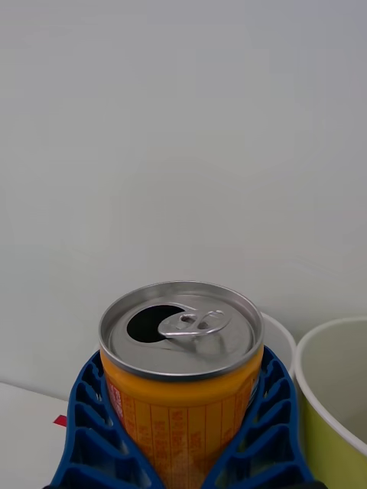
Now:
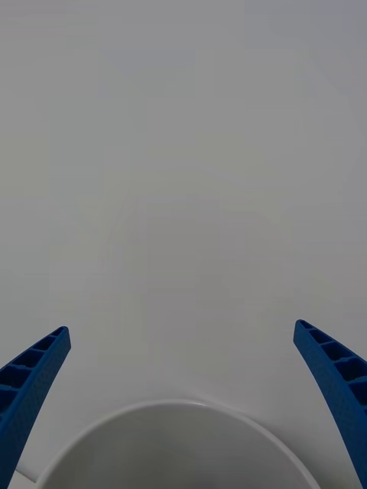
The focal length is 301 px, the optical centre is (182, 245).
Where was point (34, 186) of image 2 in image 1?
[52, 164]
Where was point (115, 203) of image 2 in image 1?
[116, 166]
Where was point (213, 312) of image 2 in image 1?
[198, 230]
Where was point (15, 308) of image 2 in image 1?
[49, 264]
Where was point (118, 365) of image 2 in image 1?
[135, 288]
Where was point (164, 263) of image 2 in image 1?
[159, 203]
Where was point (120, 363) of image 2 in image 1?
[137, 285]
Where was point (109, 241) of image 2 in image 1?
[116, 195]
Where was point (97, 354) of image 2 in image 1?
[118, 284]
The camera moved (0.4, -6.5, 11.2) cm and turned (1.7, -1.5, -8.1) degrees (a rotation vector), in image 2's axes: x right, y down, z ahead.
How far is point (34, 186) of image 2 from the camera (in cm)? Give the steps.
Same point in image 1: (52, 164)
Lens distortion: small
Without the rotation = (52, 164) rotated by (-1.7, 1.5, 8.1) degrees = (74, 158)
Disparity in x = 74 - 34 = 40 px
Pixels from centre = 74 - 182 = -108 px
Depth = (focal length * move right - pixels from centre * move ahead) / disparity = (301 * 0.4 - (-108) * 11.2) / 40 = (120.4 - (-1209.6)) / 40 = 1330 / 40 = 33.2 cm
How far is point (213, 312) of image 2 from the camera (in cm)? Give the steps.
Same point in image 1: (198, 230)
Lens distortion: small
Without the rotation = (198, 230) rotated by (-1.7, 1.5, 8.1) degrees = (207, 242)
Disparity in y = 242 - 312 = -70 px
Pixels from centre = 242 - 245 = -3 px
Depth = (focal length * move down - pixels from centre * move ahead) / disparity = (301 * (-6.5) - (-3) * 11.2) / (-70) = (-1956.5 - (-33.6)) / (-70) = -1922.9 / (-70) = 27.5 cm
